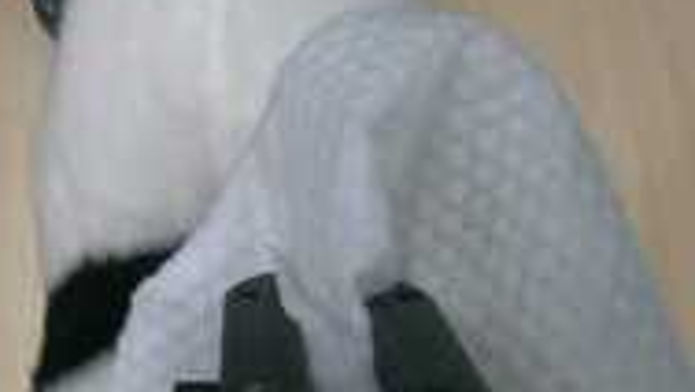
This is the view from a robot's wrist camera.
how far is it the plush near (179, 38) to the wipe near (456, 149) 0.06 metres.
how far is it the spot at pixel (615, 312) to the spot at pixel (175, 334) 0.06 metres.
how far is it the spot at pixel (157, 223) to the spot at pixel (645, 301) 0.09 metres.
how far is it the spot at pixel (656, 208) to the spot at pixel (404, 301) 0.21 metres.
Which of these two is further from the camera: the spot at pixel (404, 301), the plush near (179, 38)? The plush near (179, 38).
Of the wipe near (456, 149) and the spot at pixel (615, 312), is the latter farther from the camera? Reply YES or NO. NO.
